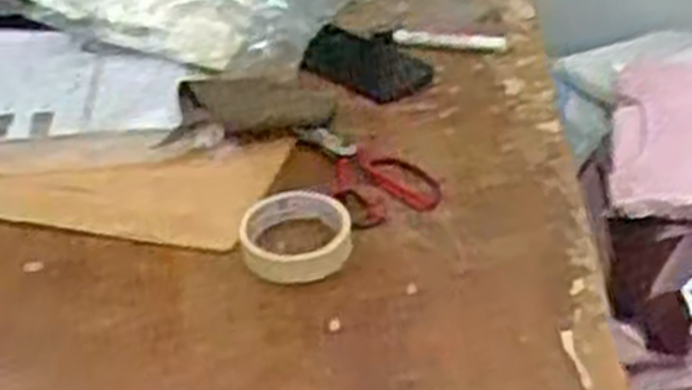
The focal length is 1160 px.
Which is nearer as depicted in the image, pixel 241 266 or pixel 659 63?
pixel 241 266

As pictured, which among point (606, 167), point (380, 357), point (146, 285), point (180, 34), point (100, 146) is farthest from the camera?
point (606, 167)

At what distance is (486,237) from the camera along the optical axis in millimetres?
945

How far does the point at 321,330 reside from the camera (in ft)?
2.86

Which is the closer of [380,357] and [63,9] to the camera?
[380,357]

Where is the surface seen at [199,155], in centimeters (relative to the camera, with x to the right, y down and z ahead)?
(-13.0, -3.5, 104.0)

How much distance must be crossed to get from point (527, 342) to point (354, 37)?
0.42m

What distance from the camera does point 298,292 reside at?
902 millimetres

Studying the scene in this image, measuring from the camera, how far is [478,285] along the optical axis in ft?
2.97

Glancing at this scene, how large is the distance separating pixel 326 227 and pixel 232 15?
34.4 centimetres

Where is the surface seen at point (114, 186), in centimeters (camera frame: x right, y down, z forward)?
(-20.0, -0.8, 101.7)

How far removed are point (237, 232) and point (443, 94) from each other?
276 millimetres

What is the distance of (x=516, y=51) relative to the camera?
117.5cm

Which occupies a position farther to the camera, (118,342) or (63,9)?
(63,9)

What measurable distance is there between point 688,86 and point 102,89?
2.678 feet

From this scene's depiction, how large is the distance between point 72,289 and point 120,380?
0.367 feet

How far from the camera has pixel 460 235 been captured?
0.95m

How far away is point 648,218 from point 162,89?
64.1 centimetres

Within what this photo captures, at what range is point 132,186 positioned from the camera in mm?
1013

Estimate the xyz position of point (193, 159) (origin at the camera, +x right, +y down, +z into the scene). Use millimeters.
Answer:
(-134, -31, 1034)

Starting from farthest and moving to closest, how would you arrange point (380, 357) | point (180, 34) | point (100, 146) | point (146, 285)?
1. point (180, 34)
2. point (100, 146)
3. point (146, 285)
4. point (380, 357)

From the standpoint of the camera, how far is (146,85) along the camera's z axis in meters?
1.14

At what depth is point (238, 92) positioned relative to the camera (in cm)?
109.2
